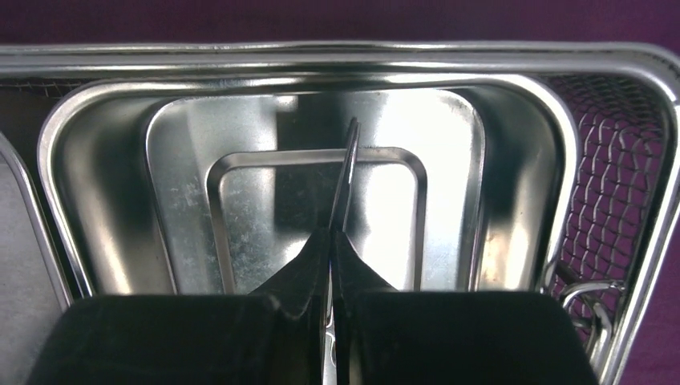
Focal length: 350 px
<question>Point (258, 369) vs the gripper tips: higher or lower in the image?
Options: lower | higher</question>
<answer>lower</answer>
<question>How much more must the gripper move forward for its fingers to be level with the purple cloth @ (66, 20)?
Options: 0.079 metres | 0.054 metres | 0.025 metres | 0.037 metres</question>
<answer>0.054 metres</answer>
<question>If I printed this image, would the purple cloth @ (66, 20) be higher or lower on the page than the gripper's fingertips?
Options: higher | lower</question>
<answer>higher</answer>
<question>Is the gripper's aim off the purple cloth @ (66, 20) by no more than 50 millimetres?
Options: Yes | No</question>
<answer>No</answer>
